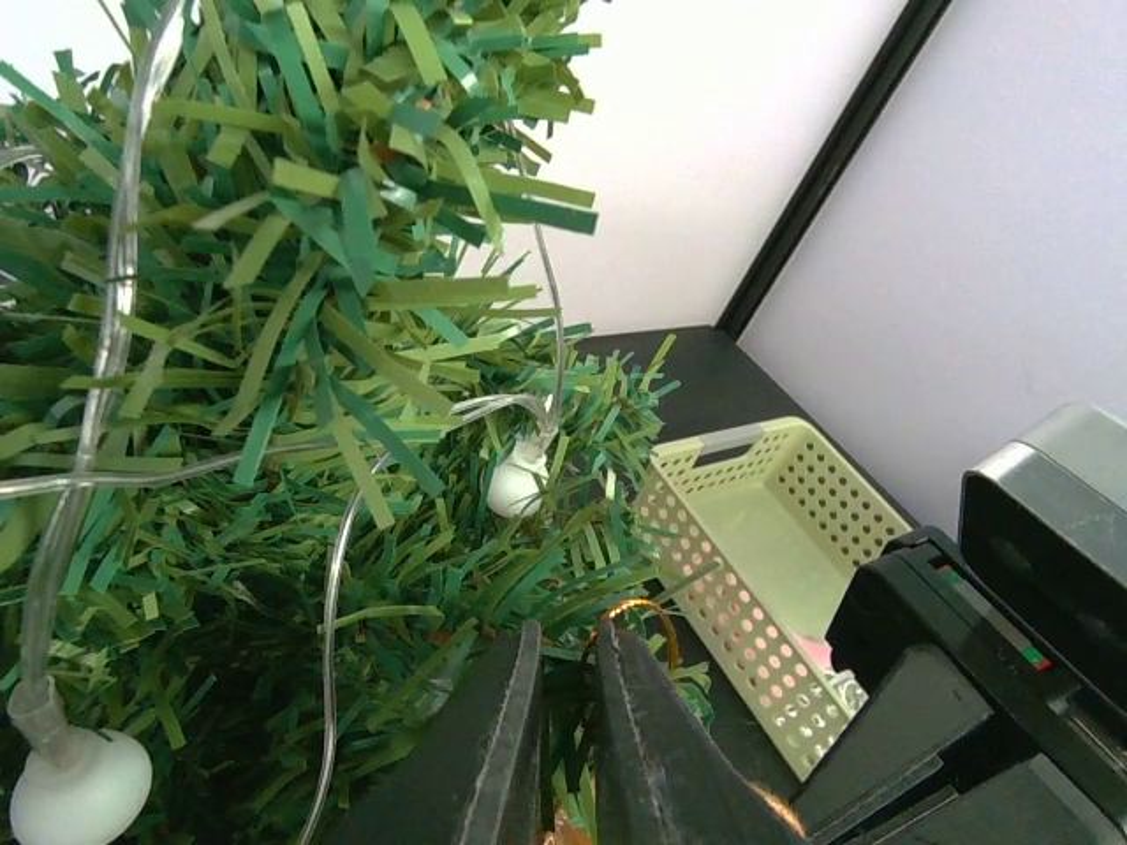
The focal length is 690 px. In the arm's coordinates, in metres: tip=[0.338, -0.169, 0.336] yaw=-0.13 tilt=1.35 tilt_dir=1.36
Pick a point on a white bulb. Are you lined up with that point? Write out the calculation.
White bulb: at (515, 488)
Going straight down, the gripper lands at: (546, 704)
Gap right in the image ~ -0.006 m
Gap up in the image ~ 0.050 m
Image right, in the arm's axes = (cos(yaw), sin(yaw)) = (cos(-0.13), sin(-0.13)) = (0.992, -0.130)
Image up, in the arm's axes = (-sin(yaw), cos(yaw)) = (0.130, 0.992)
Move = gap right * image right + gap up * image up = -0.006 * (0.992, -0.130) + 0.050 * (0.130, 0.992) = (0.001, 0.050) m
Goal = tip + move = (0.338, -0.169) + (0.001, 0.050) = (0.339, -0.119) m
Length of the move = sqrt(0.001**2 + 0.050**2) = 0.050 m
Lined up (within 0.02 m)? 0.050 >= 0.02, so no
